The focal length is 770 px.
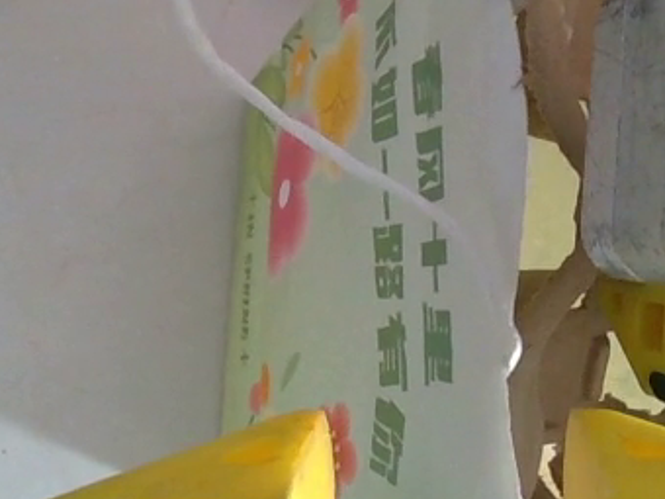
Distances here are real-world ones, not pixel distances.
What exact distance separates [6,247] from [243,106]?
132 mm

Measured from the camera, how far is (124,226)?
1.247 feet

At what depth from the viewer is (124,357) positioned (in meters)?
0.369

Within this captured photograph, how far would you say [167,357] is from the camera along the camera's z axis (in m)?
0.376

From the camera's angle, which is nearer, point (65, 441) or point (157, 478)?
point (157, 478)

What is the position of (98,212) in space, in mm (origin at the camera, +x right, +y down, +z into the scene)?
(-108, -18, 377)

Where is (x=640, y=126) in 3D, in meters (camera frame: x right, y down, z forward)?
(0.035, -0.014, 0.084)

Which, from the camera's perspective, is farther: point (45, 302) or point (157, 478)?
point (45, 302)

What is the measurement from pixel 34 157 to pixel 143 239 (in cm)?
6.2

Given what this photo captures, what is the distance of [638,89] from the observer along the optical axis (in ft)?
0.277

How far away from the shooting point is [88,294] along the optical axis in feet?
1.208

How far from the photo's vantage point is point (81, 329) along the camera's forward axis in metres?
0.365

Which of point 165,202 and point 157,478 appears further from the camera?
point 165,202

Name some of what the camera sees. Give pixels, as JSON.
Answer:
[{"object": "bag wall", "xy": [435, 284]}]

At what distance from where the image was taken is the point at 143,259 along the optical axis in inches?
14.99

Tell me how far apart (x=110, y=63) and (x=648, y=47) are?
13.75 inches

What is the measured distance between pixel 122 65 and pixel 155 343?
0.453 feet

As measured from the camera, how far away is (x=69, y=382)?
35.9cm
